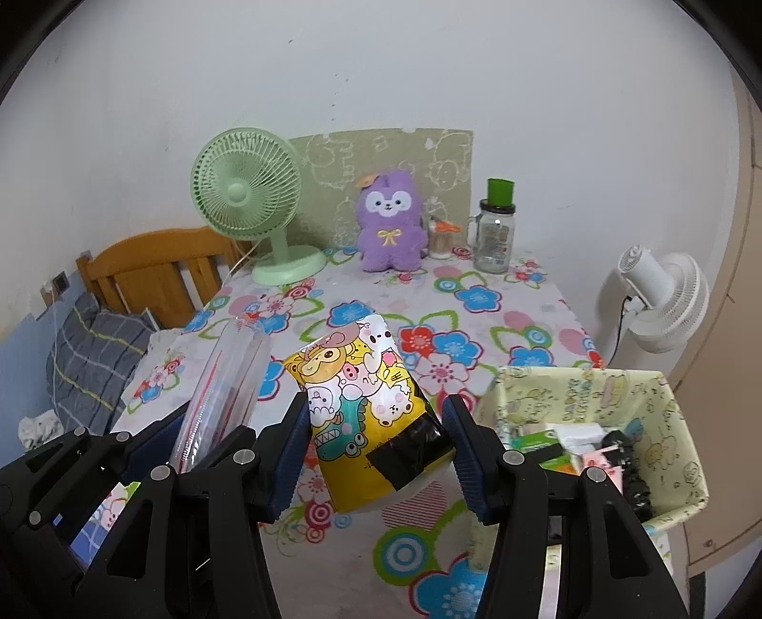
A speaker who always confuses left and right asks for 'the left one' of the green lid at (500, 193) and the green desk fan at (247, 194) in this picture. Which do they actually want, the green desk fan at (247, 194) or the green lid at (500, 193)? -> the green lid
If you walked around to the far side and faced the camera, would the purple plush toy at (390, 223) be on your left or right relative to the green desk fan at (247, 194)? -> left
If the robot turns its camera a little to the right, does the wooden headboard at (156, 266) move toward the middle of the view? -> no
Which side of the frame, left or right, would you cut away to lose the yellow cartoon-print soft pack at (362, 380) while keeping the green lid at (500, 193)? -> left
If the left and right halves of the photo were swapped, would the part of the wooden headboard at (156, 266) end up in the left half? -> no
